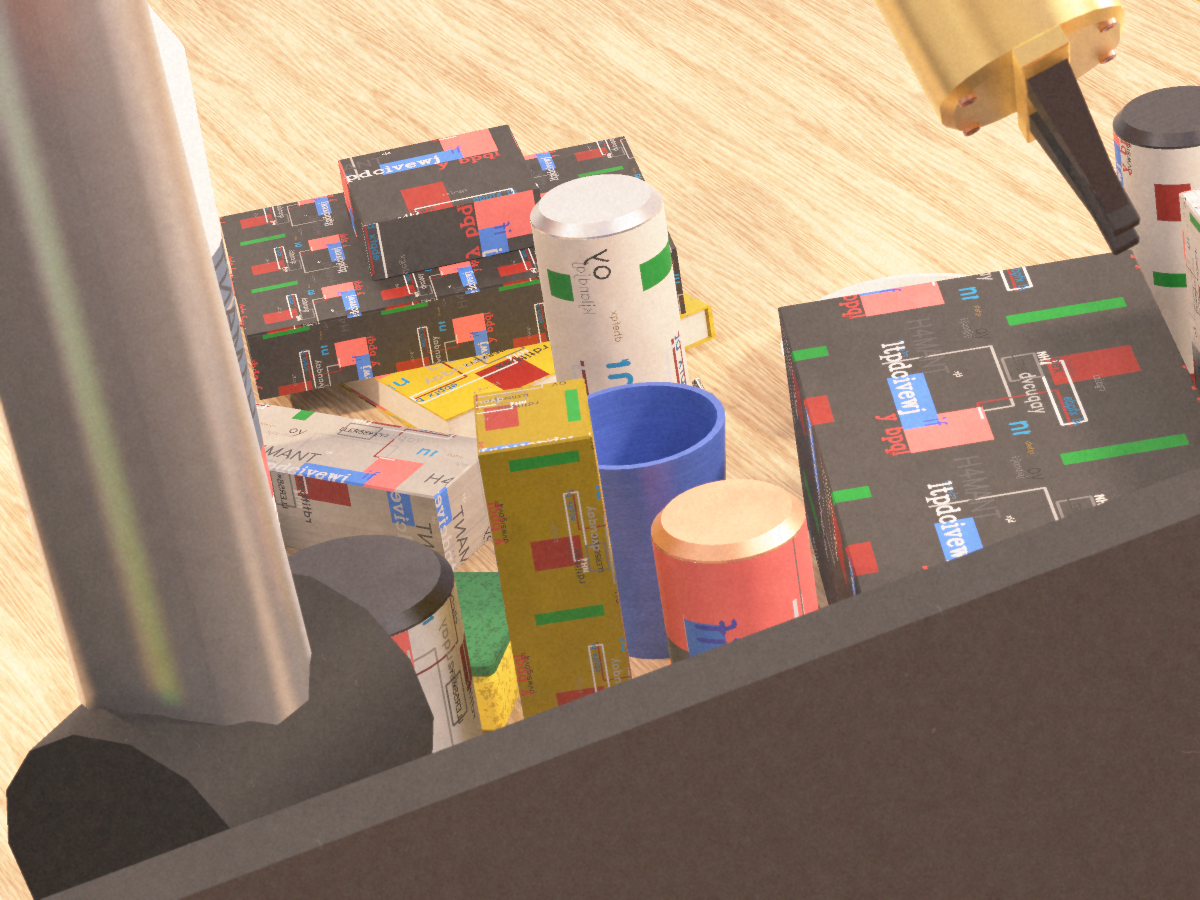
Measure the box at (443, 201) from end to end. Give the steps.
True size ≈ 8.4 cm
Edges: (350, 221), (536, 182)
Apparent size = √((536 - 350)² + (221 - 182)²) = 190 px
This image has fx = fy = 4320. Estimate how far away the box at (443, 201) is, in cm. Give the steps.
Depth = focal length · true size / apparent size = 4320 · 8.4 / 190 = 191.0 cm
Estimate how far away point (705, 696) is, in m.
1.014
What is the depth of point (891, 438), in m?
1.572
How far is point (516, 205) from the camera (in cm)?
187.1
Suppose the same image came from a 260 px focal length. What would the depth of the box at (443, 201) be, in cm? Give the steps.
Depth = focal length · true size / apparent size = 260 · 8.4 / 190 = 11.5 cm
